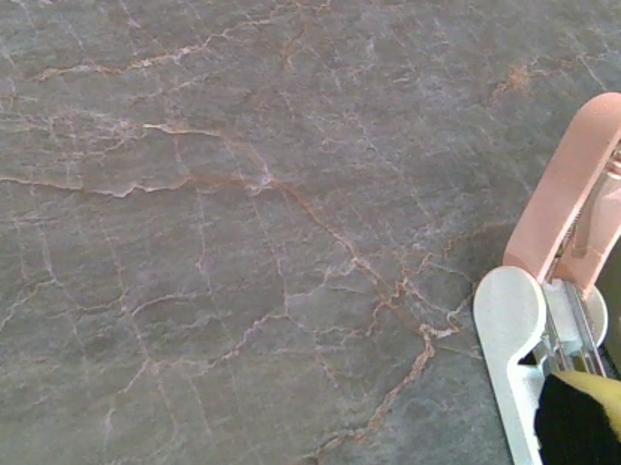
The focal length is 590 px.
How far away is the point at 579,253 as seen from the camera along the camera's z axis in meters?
0.187

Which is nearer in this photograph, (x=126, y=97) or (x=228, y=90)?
(x=126, y=97)

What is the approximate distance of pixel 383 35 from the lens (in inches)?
9.69

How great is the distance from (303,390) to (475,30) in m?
0.203

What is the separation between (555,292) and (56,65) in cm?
16.3

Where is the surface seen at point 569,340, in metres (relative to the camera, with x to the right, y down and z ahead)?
(0.074, 0.030, 0.181)

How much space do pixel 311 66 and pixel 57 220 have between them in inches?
4.47

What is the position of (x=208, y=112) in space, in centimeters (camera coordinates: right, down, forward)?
(-3.2, -3.8, 18.2)

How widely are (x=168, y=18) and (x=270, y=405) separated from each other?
13.0 centimetres

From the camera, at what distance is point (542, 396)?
0.328ft

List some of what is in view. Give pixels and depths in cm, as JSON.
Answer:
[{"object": "pink stapler", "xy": [588, 187], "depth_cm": 16.6}]

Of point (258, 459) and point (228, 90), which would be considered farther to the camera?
point (228, 90)

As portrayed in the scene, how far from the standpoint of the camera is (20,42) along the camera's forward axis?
0.524 ft

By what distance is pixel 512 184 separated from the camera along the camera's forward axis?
0.238 m

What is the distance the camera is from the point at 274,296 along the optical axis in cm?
16.3

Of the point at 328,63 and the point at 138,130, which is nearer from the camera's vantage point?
the point at 138,130

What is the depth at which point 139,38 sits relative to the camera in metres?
0.182

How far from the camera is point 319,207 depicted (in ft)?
0.610
